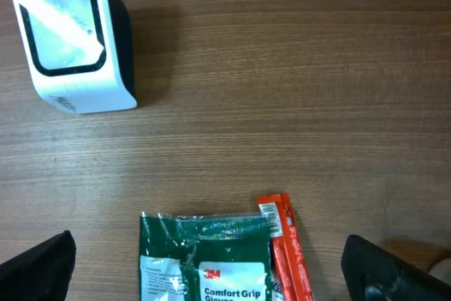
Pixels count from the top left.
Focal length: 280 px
tip-to-pack at (204, 253) offset: 0.4 cm left, 12.9 cm down, 12.3 cm forward
the thin red crinkled plastic packet at (275, 203) offset from the fingertips along pointing direction: 15.1 cm
left or right from the gripper to the thin red crinkled plastic packet at (275, 203): right
